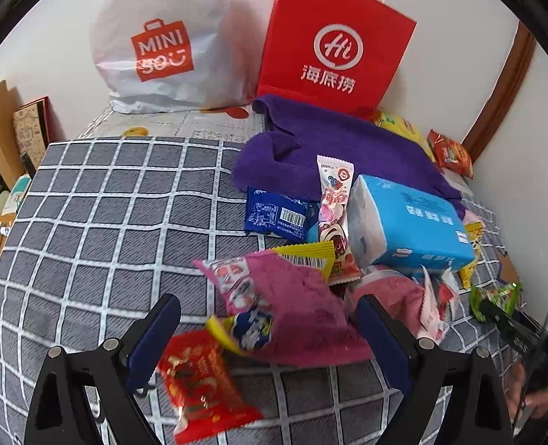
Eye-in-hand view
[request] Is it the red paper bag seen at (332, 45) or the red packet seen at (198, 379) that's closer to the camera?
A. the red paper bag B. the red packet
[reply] B
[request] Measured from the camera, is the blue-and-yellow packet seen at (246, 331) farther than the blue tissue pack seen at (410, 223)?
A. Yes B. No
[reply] B
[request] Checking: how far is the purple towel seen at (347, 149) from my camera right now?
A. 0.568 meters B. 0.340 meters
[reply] B
